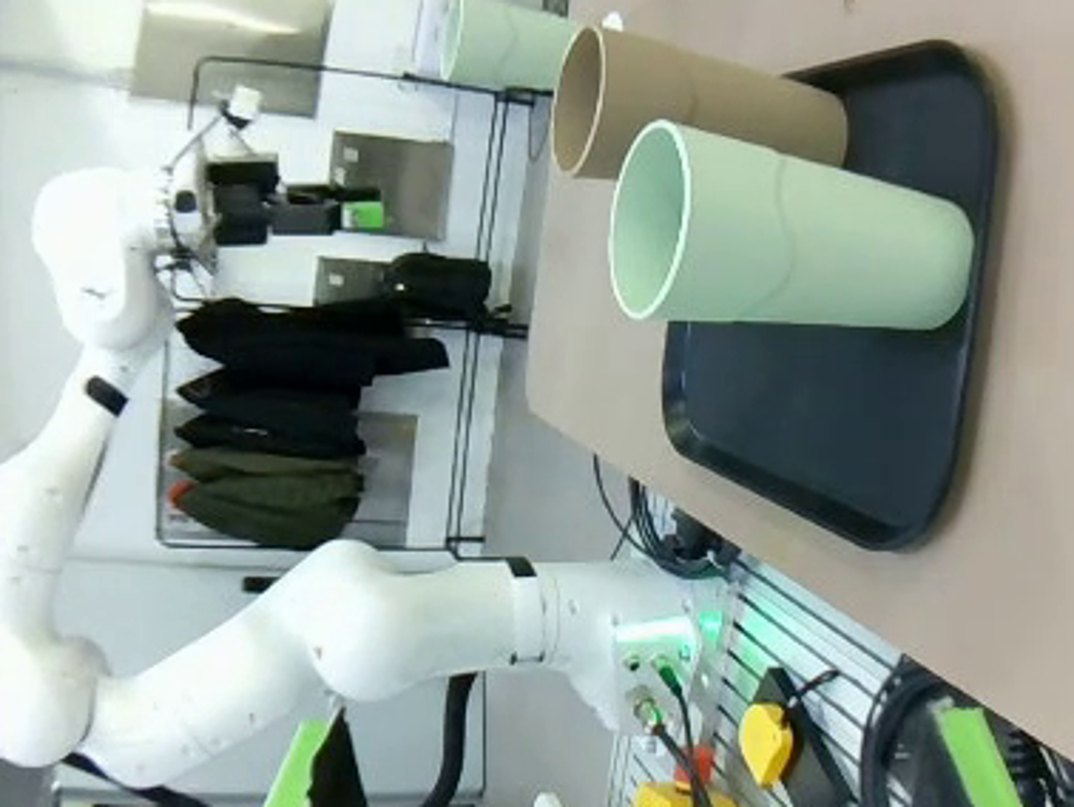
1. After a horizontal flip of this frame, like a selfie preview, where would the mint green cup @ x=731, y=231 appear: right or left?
Left
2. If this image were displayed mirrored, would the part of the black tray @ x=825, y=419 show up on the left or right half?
Left
